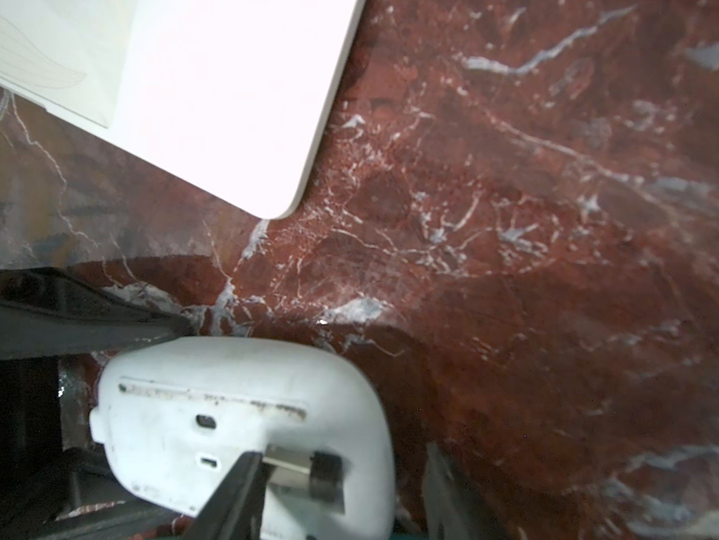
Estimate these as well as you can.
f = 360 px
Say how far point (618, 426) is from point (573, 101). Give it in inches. approx 3.0 inches
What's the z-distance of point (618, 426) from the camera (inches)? It's about 3.7 inches away.
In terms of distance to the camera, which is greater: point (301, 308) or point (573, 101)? Point (301, 308) lies farther out.
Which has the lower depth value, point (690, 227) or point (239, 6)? Going with point (690, 227).
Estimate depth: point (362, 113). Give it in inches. Somewhere near 4.3 inches.
